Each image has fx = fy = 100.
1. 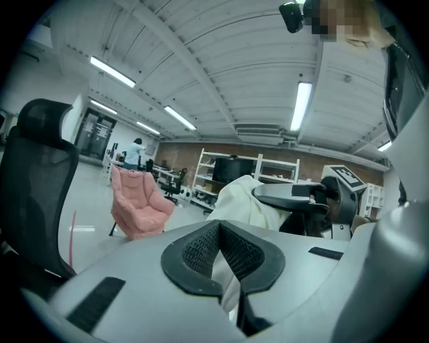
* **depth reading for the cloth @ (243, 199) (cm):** 14
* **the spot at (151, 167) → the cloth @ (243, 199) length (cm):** 491
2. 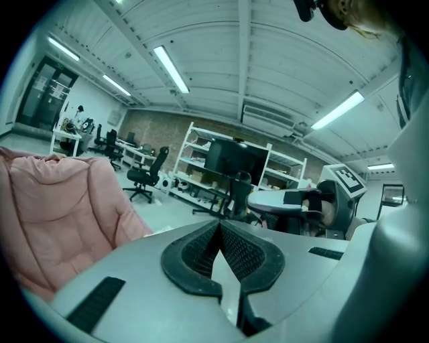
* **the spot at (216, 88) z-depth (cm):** 205
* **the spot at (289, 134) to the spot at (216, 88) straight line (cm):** 220
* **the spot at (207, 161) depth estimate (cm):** 222
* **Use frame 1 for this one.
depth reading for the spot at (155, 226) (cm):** 88
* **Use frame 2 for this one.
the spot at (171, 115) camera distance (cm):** 331
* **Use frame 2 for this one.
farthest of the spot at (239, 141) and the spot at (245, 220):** spot at (239, 141)
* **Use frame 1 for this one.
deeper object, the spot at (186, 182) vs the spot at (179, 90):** spot at (186, 182)
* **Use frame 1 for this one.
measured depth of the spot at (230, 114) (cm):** 256
